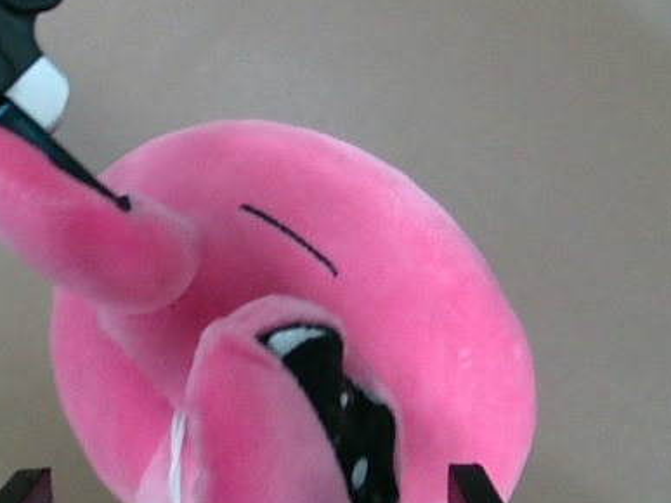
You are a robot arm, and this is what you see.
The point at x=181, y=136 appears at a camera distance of 0.212 m.
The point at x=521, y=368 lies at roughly 0.206 m from the camera.
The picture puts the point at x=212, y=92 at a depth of 0.679 m.
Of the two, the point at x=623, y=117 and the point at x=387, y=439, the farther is the point at x=623, y=117.
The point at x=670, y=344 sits 0.523 m from the camera.
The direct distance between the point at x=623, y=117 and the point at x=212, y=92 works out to 0.385 m.
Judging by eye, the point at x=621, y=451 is 0.515 m from the camera.
